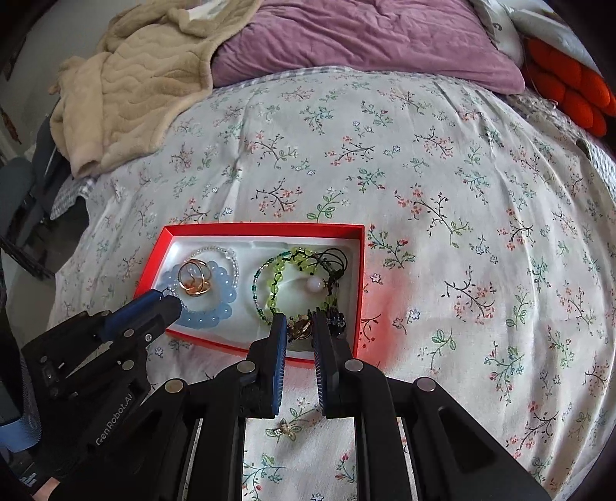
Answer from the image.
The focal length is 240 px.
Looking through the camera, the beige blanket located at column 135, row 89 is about 407 mm away.
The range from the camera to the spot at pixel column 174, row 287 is 186 mm.
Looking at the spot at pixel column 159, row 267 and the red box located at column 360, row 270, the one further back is the spot at pixel column 159, row 267.
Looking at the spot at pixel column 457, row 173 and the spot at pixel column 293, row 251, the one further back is the spot at pixel column 457, row 173.
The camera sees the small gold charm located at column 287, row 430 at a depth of 152 mm.
